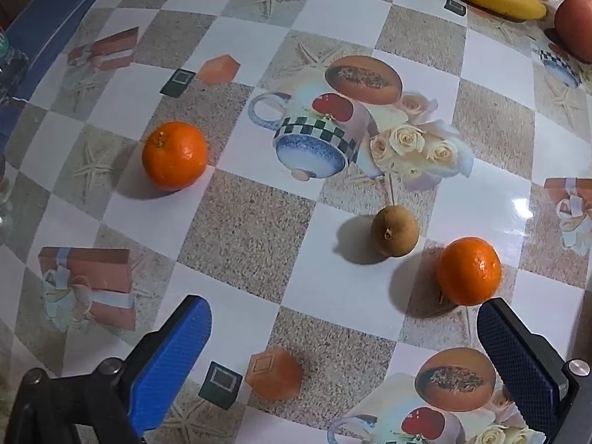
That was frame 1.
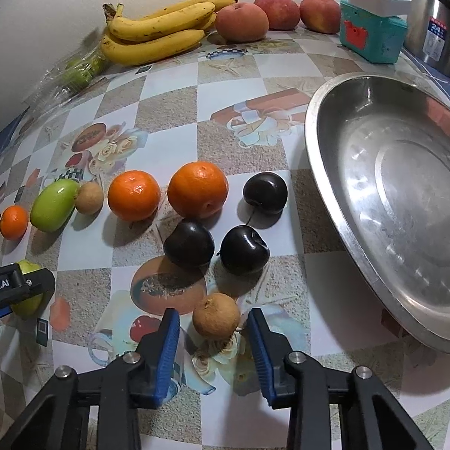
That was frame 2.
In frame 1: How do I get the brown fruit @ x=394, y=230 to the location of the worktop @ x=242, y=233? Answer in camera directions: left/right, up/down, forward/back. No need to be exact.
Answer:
left by 82 mm, down by 4 mm, forward by 16 mm
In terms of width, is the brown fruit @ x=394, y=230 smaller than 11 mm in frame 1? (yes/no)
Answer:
no
